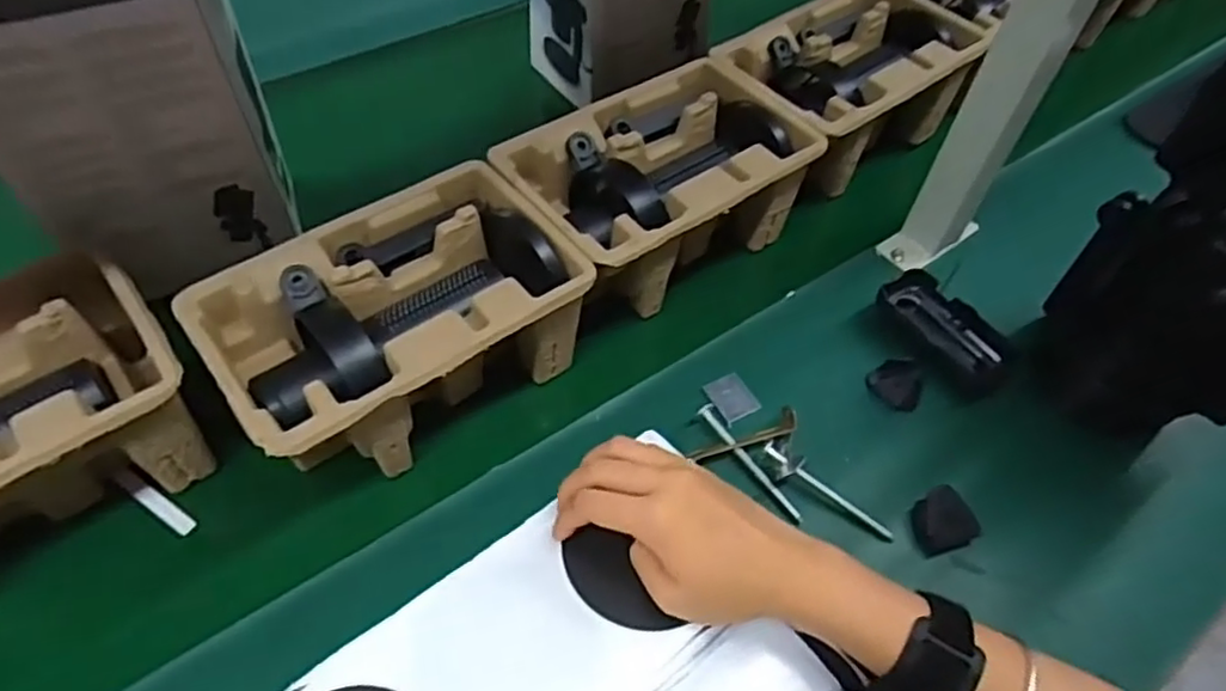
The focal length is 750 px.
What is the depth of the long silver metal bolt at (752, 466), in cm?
51.5
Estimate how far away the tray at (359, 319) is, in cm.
51.0
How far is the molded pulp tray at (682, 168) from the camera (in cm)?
59.4
